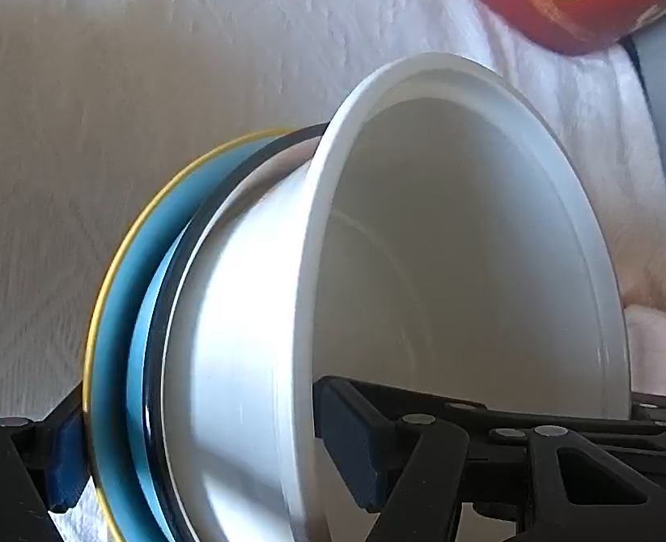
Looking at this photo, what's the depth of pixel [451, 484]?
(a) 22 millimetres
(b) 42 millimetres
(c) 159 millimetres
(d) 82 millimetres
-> d
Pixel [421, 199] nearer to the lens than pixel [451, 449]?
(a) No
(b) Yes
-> a
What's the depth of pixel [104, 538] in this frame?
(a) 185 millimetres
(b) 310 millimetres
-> a
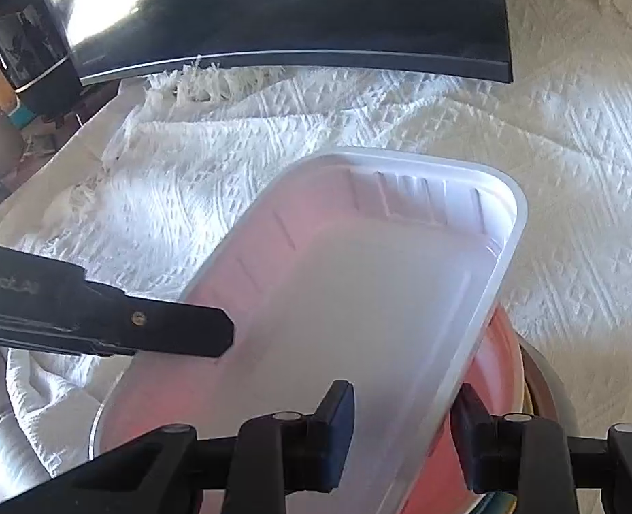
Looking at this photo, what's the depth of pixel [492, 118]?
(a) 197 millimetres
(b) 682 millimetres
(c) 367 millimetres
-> c
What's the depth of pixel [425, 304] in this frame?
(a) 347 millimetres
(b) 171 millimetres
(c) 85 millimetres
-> b
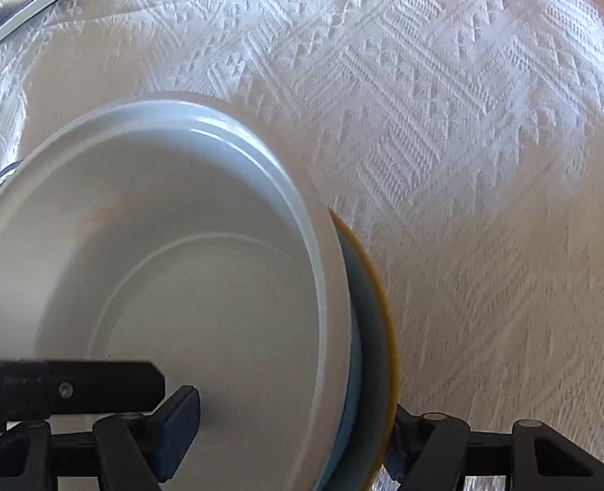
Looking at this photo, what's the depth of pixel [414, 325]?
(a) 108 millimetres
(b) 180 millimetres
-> b
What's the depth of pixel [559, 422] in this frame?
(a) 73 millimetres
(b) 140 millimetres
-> b
